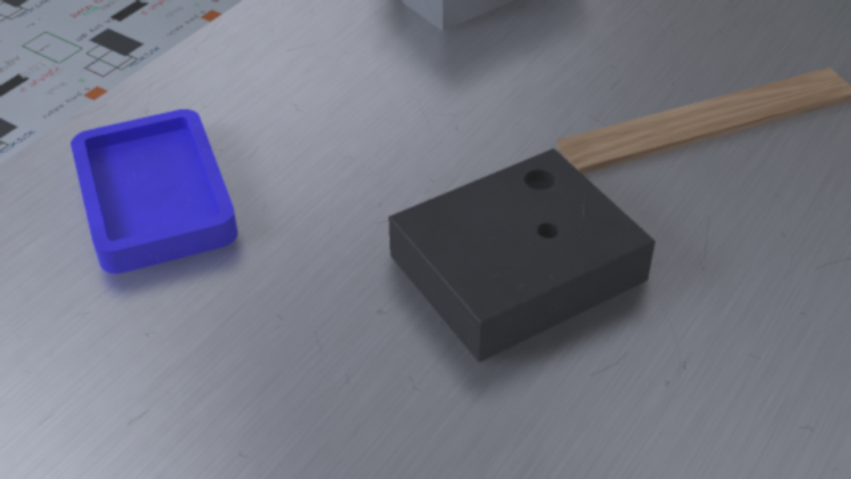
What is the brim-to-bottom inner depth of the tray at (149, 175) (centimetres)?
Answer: 0.8
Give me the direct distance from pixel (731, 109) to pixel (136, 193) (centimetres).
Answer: 32.1
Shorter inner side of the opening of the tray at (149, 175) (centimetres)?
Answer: 5.4
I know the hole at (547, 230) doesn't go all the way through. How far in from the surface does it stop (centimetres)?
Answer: 0.7
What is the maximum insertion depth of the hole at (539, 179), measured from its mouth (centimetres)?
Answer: 0.7
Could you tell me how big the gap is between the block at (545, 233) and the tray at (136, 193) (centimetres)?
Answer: 7.7
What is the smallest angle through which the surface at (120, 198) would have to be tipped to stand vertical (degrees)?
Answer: 90
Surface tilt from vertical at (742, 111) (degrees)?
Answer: 90
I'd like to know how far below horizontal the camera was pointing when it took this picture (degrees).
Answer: 44
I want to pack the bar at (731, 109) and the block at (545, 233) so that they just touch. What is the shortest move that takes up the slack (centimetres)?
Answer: 1.8
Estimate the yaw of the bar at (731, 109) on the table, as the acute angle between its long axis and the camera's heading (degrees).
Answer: 69
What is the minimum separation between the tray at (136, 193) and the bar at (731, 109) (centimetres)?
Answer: 17.5
